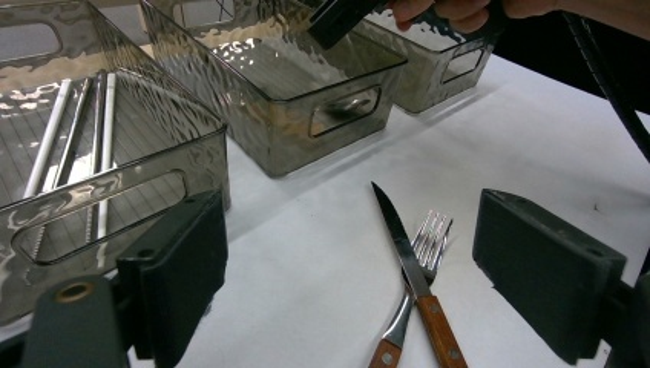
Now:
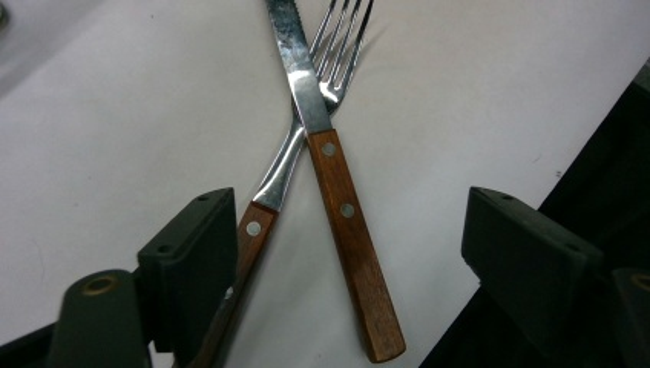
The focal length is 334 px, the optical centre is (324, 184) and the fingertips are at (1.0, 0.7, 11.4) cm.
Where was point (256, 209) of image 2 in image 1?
[387, 344]
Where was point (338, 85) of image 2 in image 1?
[431, 268]
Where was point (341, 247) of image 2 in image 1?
out of view
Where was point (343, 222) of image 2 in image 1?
[452, 362]
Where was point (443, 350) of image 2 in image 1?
out of view
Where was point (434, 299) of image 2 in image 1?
out of view
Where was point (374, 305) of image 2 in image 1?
out of view
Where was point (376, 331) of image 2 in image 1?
out of view
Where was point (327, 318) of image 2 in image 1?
out of view
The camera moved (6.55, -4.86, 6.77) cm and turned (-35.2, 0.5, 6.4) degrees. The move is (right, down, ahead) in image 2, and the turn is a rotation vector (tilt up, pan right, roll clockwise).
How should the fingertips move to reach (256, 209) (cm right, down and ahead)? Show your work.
Same point in image 1: (387, 344)
Lens distortion: small
Without the rotation = (387, 344) rotated by (35.2, -0.5, -6.4) degrees = (384, 121)
Parallax in x = 384 - 256 = 128 px
Pixels from centre = 384 - 324 = 60 px
Depth = (focal length × move right - pixels from centre × move ahead) / parallax = (334 × 6.55 - 60 × 6.77) / 128 = (2187.7 - 406.2) / 128 = 1781.5 / 128 = 13.9 cm
Right of the camera = (x - centre x) × depth / focal length = (256 - 324) × 13.9 / 334 = -2.8 cm
Down from the camera = (y - centre y) × depth / focal length = (209 - 184) × 13.9 / 334 = 1.0 cm
Offset = (right, down, depth) - fingertips = (-2.8, 1.0, 13.9) - (1.0, 0.7, 11.4) = (-3.8, 0.3, 2.5) cm
Between the fingers? no
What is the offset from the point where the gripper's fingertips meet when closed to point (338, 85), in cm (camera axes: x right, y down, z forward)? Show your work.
Same point in image 1: (431, 268)
Lens distortion: small
Without the rotation = (431, 268) rotated by (35.2, -0.5, -6.4) degrees = (430, 42)
Parallax in x = 430 - 338 = 92 px
Pixels from centre = 430 - 324 = 106 px
Depth = (focal length × move right - pixels from centre × move ahead) / parallax = (334 × 6.55 - 106 × 6.77) / 92 = (2187.7 - 717.62) / 92 = 1470.08 / 92 = 16.0 cm
Right of the camera = (x - centre x) × depth / focal length = (338 - 324) × 16.0 / 334 = 0.7 cm
Down from the camera = (y - centre y) × depth / focal length = (85 - 184) × 16.0 / 334 = -4.7 cm
Offset = (right, down, depth) - fingertips = (0.7, -4.7, 16.0) - (1.0, 0.7, 11.4) = (-0.3, -5.4, 4.6) cm
Between the fingers? no
